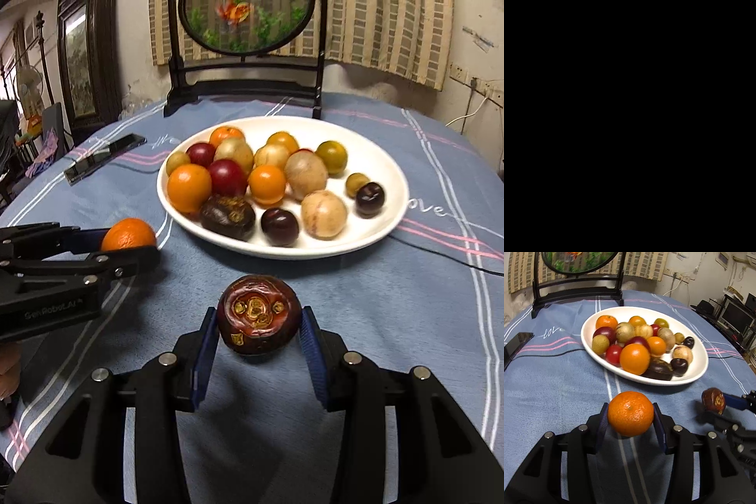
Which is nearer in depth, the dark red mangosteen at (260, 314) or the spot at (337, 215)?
the dark red mangosteen at (260, 314)
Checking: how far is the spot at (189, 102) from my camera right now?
50.5 centimetres
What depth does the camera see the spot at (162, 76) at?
106.1 centimetres
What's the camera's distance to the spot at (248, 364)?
13.1 centimetres
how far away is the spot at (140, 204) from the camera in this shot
23.7 centimetres
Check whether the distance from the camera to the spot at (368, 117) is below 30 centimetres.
no
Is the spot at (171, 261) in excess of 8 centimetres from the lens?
yes
